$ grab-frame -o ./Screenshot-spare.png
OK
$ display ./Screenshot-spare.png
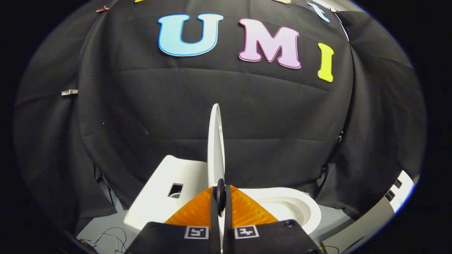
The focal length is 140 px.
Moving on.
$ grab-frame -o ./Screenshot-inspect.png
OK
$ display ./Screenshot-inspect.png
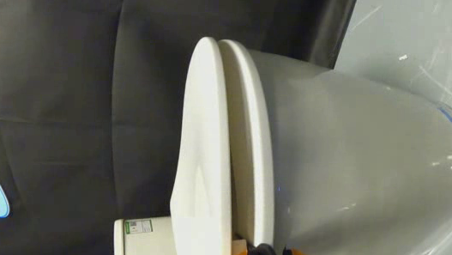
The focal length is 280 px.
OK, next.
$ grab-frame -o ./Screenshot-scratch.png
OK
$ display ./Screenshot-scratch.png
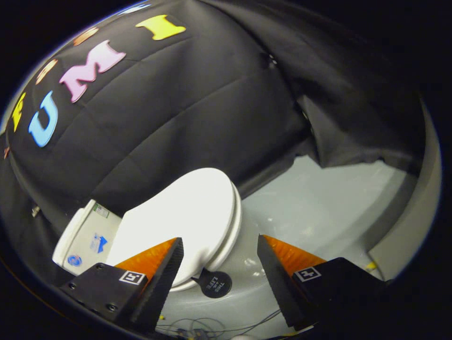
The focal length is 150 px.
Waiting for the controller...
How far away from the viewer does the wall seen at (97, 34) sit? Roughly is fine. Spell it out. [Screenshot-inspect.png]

Fifty-nine centimetres

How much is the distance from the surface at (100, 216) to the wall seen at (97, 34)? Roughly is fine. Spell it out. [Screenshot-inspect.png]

Sixty-five centimetres

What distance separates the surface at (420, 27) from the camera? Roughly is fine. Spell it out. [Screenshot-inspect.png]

Forty centimetres

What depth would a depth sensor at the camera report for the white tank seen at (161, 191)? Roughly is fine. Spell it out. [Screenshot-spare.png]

Thirty-two centimetres

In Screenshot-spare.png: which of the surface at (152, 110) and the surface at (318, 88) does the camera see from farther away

The surface at (318, 88)

